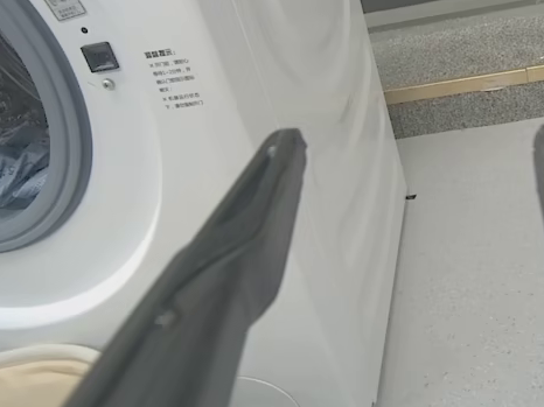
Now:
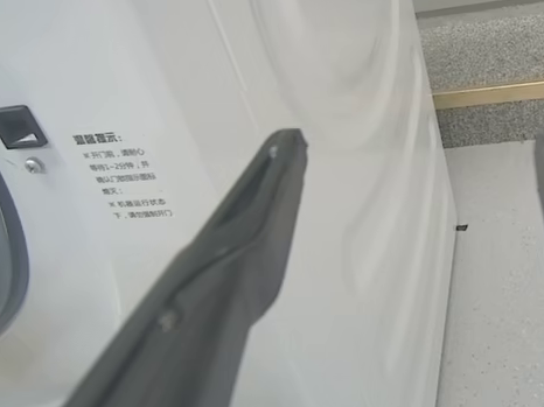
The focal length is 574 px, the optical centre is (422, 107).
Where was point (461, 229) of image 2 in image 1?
[410, 198]
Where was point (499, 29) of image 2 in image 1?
[441, 38]
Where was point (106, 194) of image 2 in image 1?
[161, 92]
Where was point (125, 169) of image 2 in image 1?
[175, 73]
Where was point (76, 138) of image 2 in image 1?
[146, 54]
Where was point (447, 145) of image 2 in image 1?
[398, 130]
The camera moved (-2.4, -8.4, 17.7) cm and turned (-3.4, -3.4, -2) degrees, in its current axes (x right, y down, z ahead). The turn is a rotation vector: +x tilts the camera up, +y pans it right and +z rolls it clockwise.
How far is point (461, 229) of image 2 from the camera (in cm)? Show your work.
Match in image 1: (410, 198)
Lens distortion: small
Without the rotation = (410, 198) rotated by (3.4, 3.4, 2) degrees = (441, 164)
Parallax in y = 164 - 229 = -65 px
Pixels from centre = 164 - 107 = 57 px
Depth = (focal length * move down - pixels from centre * move ahead) / parallax = (574 * (-8.4) - 57 * 17.7) / (-65) = (-4821.6 - 1008.9) / (-65) = -5830.5 / (-65) = 89.7 cm
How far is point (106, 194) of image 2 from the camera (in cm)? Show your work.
Match in image 1: (161, 92)
Lens distortion: small
Without the rotation = (161, 92) rotated by (3.4, 3.4, 2) degrees = (201, 50)
Parallax in y = 50 - 194 = -144 px
Pixels from centre = 50 - 107 = -57 px
Depth = (focal length * move down - pixels from centre * move ahead) / parallax = (574 * (-8.4) - (-57) * 17.7) / (-144) = (-4821.6 - (-1008.9)) / (-144) = -3812.7 / (-144) = 26.5 cm
